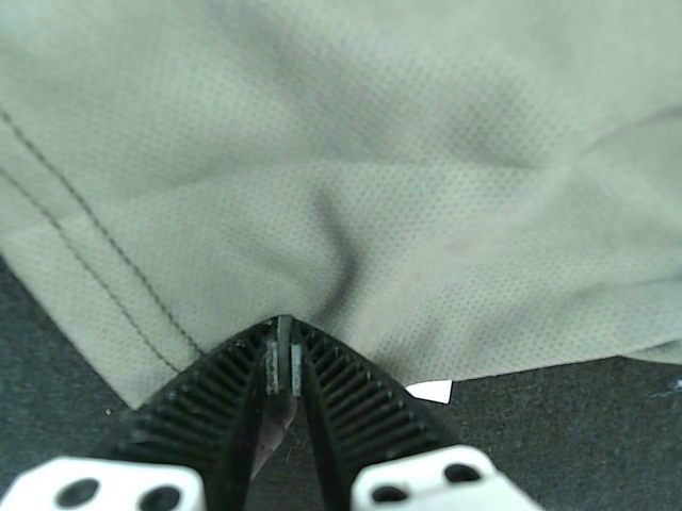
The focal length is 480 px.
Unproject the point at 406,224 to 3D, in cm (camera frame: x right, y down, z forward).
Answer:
(2.0, -0.6, 12.4)

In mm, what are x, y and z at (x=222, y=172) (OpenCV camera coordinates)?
(-27, -19, 123)

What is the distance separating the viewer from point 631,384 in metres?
0.15

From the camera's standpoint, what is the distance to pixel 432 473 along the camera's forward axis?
0.07 meters

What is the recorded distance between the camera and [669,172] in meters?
0.13

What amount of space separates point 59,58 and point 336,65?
63mm

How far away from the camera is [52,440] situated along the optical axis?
154 millimetres

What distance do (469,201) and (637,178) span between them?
0.05 meters

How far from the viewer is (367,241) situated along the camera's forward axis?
127mm

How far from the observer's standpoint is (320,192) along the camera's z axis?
125 mm

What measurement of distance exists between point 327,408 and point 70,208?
0.271 ft

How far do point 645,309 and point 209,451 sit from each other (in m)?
0.12

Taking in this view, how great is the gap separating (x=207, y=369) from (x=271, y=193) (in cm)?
4.7

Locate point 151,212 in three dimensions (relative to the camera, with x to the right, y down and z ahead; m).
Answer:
(-0.045, -0.009, 0.125)

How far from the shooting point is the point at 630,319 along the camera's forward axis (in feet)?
0.45

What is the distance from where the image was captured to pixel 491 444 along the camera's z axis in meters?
0.16

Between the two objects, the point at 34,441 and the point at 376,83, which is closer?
the point at 376,83

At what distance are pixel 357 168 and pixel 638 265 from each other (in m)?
0.08

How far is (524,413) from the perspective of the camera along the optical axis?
0.16 metres
